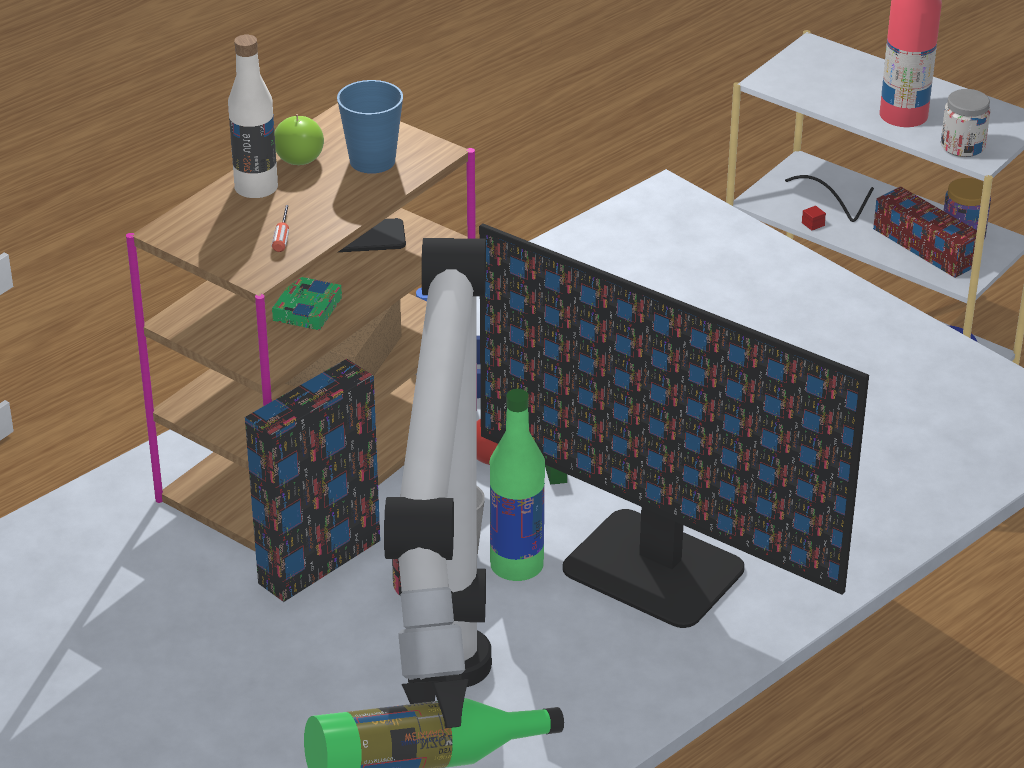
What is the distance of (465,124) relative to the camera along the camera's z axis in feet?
19.840

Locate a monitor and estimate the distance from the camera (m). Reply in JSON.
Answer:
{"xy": [672, 429], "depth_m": 3.374}

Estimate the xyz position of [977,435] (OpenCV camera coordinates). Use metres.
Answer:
(0.703, 0.078, 3.791)

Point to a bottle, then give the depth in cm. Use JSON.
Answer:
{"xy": [517, 497], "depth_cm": 343.6}

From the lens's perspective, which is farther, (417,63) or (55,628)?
(417,63)

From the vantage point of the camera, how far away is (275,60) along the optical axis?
6.287 m

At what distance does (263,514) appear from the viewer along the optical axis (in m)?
3.423

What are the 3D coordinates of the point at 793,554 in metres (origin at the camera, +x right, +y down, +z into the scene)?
(0.377, 0.228, 3.361)

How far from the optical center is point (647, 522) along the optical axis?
3.514 metres

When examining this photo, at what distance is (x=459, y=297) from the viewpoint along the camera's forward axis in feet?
9.945

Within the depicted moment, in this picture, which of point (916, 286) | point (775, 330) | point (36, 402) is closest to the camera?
point (775, 330)

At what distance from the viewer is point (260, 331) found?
329.9 cm

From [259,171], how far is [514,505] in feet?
1.887

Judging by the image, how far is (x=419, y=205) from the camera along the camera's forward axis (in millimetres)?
5767

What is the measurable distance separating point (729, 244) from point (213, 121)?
2191 mm

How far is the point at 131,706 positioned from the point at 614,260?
4.067 feet

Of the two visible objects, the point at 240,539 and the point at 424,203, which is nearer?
the point at 240,539

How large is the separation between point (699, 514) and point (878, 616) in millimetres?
1339

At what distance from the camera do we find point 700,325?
10.646 feet
